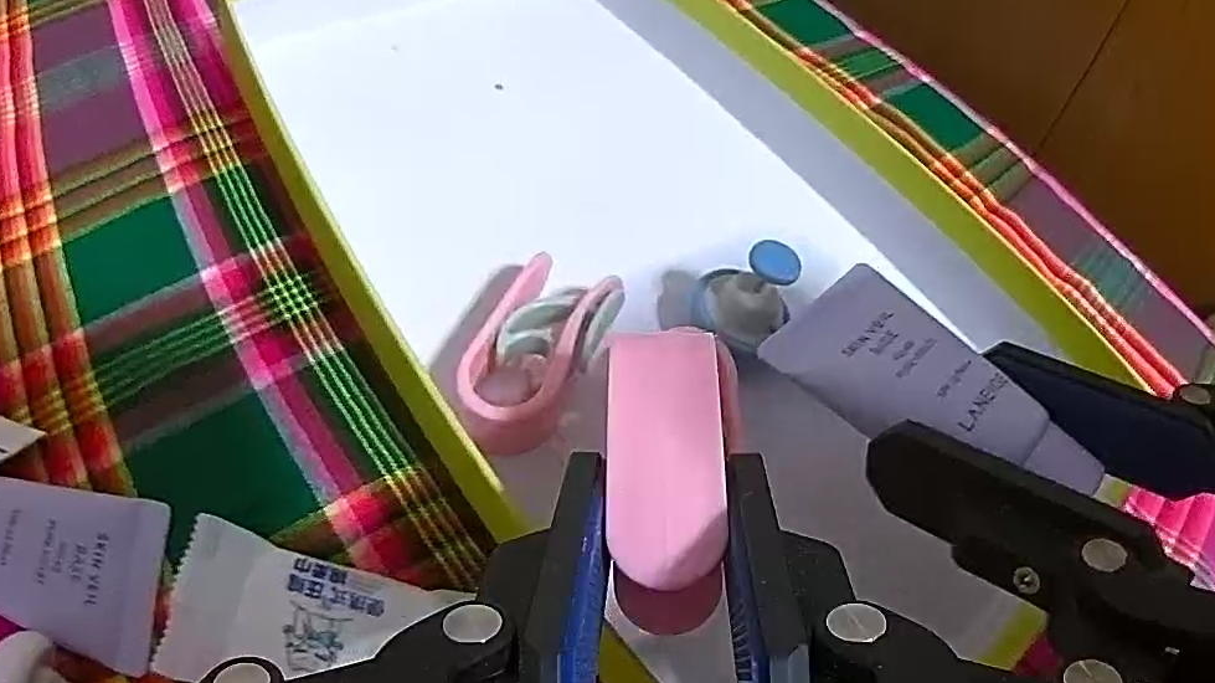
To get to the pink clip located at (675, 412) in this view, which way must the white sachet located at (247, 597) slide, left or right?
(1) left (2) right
2
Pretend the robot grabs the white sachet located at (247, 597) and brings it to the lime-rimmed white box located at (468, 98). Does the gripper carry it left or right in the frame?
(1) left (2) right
2
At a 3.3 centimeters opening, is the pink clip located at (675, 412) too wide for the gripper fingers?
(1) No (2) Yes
1
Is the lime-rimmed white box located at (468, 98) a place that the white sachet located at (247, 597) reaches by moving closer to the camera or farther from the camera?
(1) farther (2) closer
1
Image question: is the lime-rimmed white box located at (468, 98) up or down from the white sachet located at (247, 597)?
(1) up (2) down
1
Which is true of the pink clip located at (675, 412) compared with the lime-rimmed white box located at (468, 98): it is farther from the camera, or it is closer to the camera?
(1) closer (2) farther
1
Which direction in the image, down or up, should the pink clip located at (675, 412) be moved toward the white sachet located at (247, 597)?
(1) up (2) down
2
